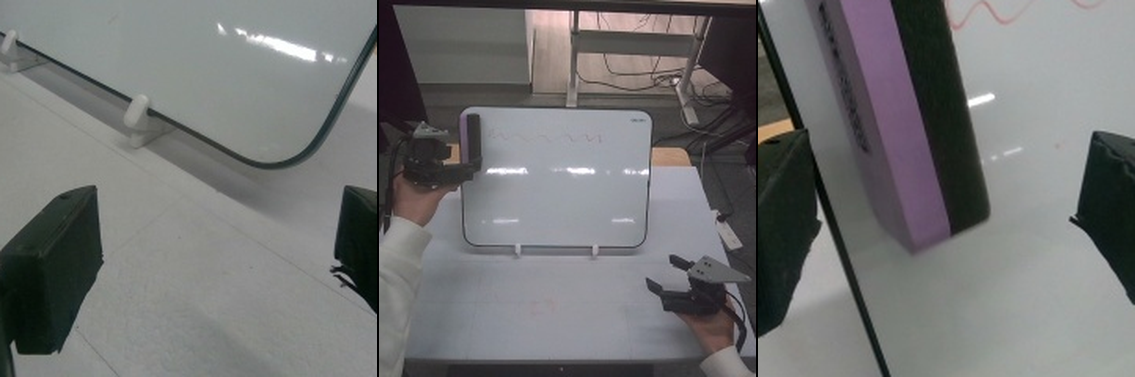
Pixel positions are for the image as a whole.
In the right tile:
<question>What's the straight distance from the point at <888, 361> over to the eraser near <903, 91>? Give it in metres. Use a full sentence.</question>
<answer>A straight line from the point at <888, 361> to the eraser near <903, 91> would be 0.125 m long.</answer>
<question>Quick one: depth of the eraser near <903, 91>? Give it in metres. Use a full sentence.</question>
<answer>Looking through the camera, the eraser near <903, 91> is about 0.110 m away.</answer>
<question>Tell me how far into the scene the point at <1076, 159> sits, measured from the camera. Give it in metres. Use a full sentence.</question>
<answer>Seen from the camera, the point at <1076, 159> lies at a depth of 0.200 m.</answer>
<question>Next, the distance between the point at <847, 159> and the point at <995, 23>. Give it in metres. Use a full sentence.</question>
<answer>The point at <995, 23> lies at a distance from the point at <847, 159> of about 0.085 m.</answer>
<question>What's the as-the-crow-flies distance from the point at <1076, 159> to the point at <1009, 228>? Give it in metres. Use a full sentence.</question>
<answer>Taking depth into account, the point at <1076, 159> and the point at <1009, 228> are 0.048 m apart.</answer>
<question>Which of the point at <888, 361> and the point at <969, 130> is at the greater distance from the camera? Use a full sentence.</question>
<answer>Between the point at <888, 361> and the point at <969, 130>, the object deeper in the scene is the point at <888, 361>.</answer>
